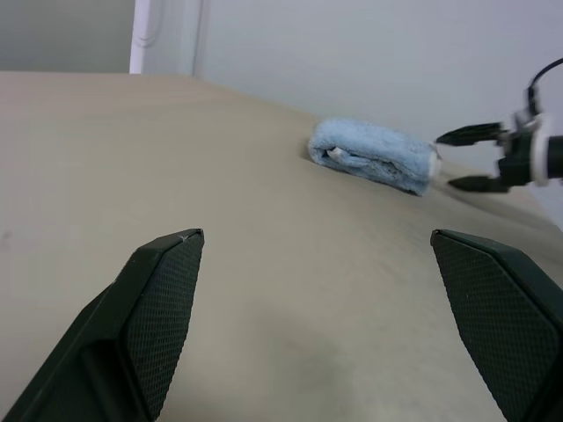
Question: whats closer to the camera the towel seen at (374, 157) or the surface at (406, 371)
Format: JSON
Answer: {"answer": "surface at (406, 371)"}

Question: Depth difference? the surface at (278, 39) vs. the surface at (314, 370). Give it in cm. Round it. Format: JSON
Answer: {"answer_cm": 65}

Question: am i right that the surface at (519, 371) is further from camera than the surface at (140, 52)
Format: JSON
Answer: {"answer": false}

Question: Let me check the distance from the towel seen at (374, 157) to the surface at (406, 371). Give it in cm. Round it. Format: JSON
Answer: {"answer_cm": 29}

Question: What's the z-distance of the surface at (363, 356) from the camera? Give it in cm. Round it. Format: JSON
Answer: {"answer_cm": 16}

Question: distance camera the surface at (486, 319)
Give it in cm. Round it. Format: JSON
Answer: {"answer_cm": 8}

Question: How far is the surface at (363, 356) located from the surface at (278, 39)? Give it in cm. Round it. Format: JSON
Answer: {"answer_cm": 79}

